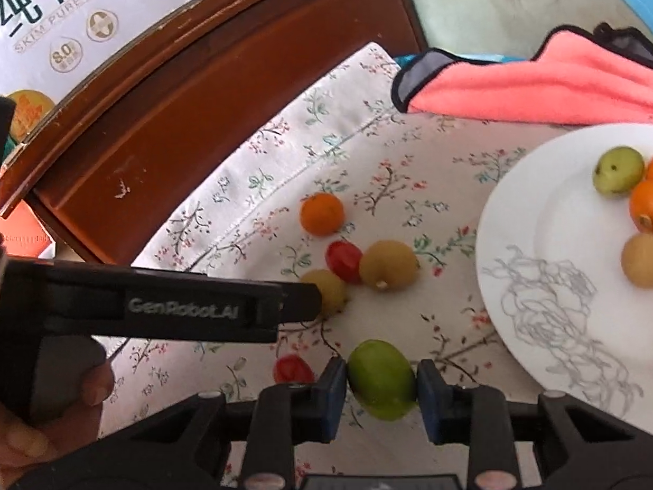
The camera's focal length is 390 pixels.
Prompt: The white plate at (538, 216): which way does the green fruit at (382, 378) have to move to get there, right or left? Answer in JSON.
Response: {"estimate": "right"}

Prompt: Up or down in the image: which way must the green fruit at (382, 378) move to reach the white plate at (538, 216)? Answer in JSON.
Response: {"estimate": "up"}

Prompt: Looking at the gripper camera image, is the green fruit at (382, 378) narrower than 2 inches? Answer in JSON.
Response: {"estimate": true}

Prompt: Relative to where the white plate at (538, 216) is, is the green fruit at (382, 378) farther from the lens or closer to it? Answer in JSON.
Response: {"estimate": "closer"}

